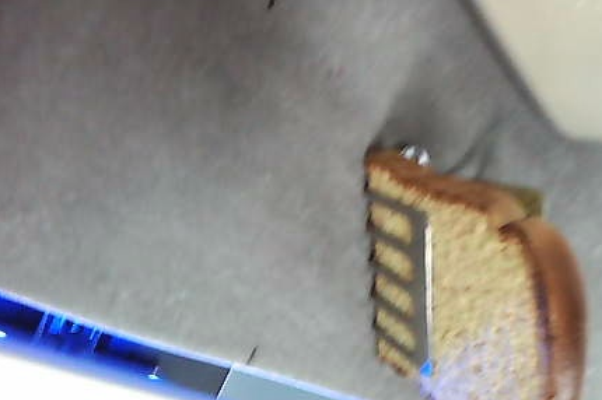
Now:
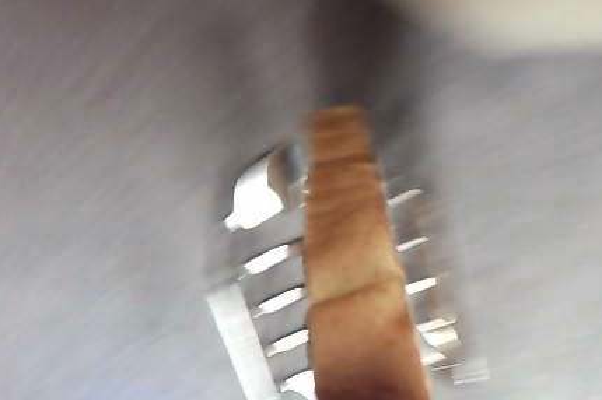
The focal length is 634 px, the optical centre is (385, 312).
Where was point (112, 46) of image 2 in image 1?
[365, 35]
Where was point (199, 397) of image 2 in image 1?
[314, 320]
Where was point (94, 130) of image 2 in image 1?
[332, 88]
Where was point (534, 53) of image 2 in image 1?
[572, 137]
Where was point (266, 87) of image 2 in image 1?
[435, 99]
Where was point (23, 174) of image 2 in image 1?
[278, 101]
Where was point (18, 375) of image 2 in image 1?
[208, 259]
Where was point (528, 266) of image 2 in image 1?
hidden
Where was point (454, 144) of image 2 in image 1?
[517, 181]
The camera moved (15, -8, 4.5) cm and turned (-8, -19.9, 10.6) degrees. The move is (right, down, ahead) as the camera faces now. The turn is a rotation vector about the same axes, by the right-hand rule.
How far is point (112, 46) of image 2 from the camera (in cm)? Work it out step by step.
Same point in image 1: (365, 35)
Lens distortion: small
Without the rotation = (365, 35) rotated by (8, 19.9, -10.6) degrees = (531, -104)
Parallax in x = 531 - 112 = 419 px
Pixels from centre = 531 - 385 = 146 px
Depth = (focal length · move right - pixels from centre · move ahead) / parallax = (634 · 15 - 146 · 4.5) / 419 = (9510 - 657) / 419 = 8853 / 419 = 21.1 cm
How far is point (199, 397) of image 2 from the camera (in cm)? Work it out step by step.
Same point in image 1: (314, 320)
Lens distortion: small
Without the rotation = (314, 320) rotated by (8, 19.9, -10.6) degrees = (531, 222)
Parallax in x = 531 - 199 = 332 px
Pixels from centre = 531 - 385 = 146 px
Depth = (focal length · move right - pixels from centre · move ahead) / parallax = (634 · 15 - 146 · 4.5) / 332 = (9510 - 657) / 332 = 8853 / 332 = 26.7 cm
